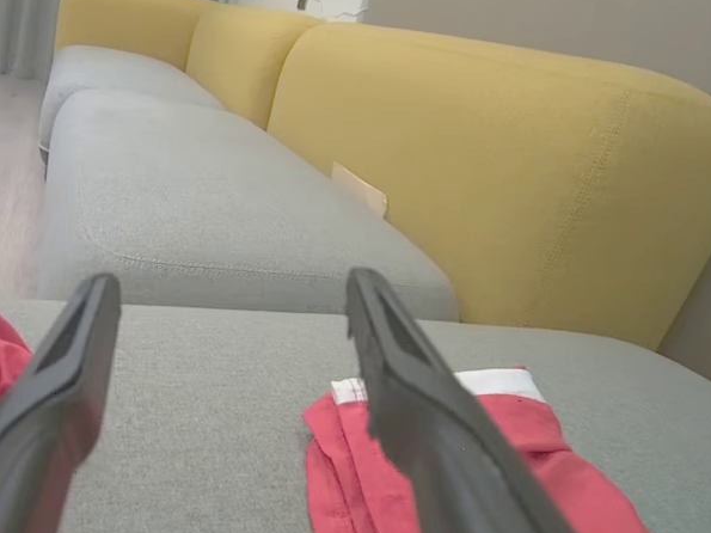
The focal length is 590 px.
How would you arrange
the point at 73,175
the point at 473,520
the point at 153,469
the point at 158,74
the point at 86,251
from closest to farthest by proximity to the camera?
the point at 473,520 < the point at 153,469 < the point at 86,251 < the point at 73,175 < the point at 158,74

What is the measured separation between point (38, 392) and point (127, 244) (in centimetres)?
63.0

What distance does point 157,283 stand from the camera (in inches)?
25.54

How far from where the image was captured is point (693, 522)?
0.429 metres

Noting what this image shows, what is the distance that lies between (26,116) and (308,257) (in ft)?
7.171

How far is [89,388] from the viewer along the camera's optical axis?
7.8cm

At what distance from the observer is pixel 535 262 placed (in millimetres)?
863

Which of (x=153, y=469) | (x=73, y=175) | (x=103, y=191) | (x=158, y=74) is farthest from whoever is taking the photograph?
(x=158, y=74)

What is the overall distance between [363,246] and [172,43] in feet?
7.434

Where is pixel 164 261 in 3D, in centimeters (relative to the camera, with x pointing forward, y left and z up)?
(66.0, 22.2, 0.5)

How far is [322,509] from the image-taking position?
306 mm

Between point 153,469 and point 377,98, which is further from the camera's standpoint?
point 377,98

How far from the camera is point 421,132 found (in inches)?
42.68

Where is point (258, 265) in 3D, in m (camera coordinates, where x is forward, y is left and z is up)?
(0.721, 0.119, 0.000)

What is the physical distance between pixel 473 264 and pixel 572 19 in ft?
2.063

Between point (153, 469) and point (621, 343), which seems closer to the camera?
point (153, 469)

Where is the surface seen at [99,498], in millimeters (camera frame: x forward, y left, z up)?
(270, 123, -114)

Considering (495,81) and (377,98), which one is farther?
(377,98)

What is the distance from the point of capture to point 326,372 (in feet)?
1.463

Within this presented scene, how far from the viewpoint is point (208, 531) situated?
27.8 centimetres

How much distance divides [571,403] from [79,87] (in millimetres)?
1556

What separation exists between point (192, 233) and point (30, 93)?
2.732 m

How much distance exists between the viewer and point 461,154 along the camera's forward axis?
990mm
